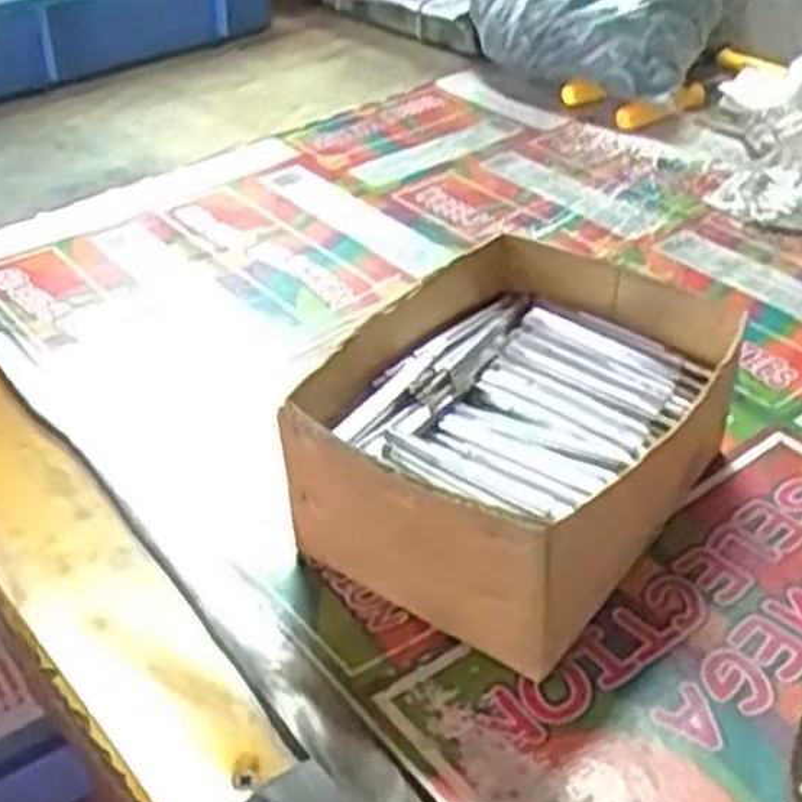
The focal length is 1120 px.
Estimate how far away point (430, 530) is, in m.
0.390
